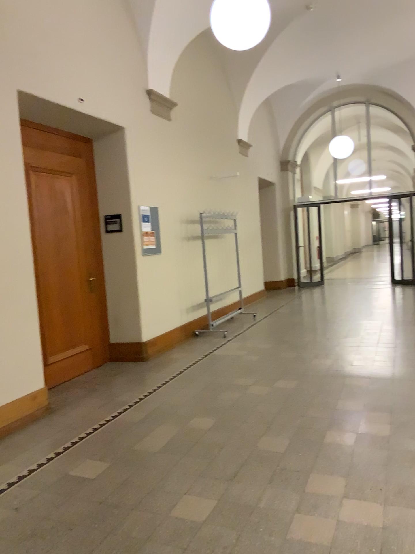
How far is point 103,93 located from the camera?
188 inches

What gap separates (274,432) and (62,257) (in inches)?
112

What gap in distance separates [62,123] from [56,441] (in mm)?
3069

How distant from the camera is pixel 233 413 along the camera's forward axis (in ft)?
11.5

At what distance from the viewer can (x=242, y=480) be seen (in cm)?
254

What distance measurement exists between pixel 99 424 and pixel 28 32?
3.26 meters

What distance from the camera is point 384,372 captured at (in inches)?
165

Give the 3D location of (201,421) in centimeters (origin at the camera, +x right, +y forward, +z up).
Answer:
(-4, 338, -111)

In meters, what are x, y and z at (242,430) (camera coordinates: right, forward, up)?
(0.25, 3.18, -1.10)

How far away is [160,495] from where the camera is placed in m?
2.44

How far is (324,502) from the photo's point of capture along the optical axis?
2.28 metres

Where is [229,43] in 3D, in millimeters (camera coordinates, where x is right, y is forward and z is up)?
(188, 3826, 1895)

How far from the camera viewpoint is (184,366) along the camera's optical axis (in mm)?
4961

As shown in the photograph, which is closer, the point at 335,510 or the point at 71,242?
the point at 335,510

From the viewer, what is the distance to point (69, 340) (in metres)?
4.79

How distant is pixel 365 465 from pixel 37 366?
103 inches

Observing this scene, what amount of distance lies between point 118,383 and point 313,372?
6.18 feet

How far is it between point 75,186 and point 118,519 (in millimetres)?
3617

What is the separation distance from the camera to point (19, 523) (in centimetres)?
227
